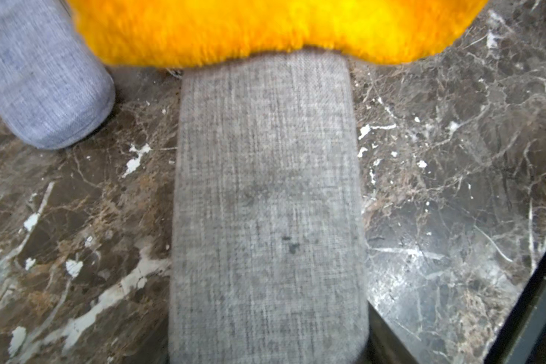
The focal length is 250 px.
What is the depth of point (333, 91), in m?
0.080
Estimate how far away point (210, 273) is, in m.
0.067
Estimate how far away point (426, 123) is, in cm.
18.4
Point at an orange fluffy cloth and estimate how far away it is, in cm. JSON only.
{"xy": [173, 8], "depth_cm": 5.9}
